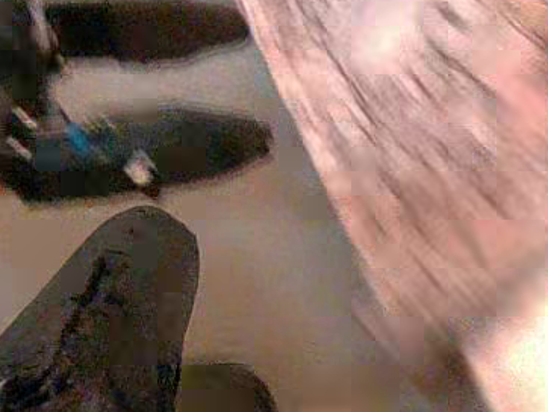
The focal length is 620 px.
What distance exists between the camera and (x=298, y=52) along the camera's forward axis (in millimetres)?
266

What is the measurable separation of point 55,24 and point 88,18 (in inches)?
0.54

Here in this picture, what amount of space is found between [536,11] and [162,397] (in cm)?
24.9

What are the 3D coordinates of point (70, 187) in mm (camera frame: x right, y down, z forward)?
(-58, -6, 187)

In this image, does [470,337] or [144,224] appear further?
[470,337]

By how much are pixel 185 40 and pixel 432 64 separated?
0.340 feet

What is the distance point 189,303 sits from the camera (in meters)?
0.10

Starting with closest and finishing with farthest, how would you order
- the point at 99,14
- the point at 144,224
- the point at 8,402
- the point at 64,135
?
the point at 8,402
the point at 144,224
the point at 64,135
the point at 99,14

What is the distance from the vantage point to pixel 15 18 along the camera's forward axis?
196mm

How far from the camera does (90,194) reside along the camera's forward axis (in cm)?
18.9

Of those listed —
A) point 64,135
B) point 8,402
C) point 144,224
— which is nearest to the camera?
point 8,402

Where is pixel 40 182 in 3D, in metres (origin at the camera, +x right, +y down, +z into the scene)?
(-0.066, -0.007, 0.186)

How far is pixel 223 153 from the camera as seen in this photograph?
19.1 cm

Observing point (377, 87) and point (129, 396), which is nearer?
point (129, 396)

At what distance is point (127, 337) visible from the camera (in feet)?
0.26

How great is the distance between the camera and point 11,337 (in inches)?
2.78

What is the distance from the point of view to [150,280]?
0.09m

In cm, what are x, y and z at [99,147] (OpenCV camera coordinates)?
(-4.9, -1.6, 18.1)

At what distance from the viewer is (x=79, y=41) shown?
24.2 centimetres

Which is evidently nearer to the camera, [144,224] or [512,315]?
[144,224]

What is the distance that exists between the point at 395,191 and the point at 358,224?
0.87 inches

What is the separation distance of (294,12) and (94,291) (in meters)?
0.21

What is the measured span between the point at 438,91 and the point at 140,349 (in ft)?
0.69
